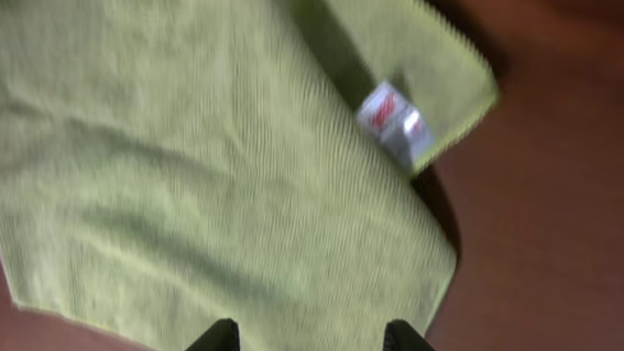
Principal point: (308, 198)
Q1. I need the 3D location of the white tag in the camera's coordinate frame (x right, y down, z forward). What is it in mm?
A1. [37, -39, 193]

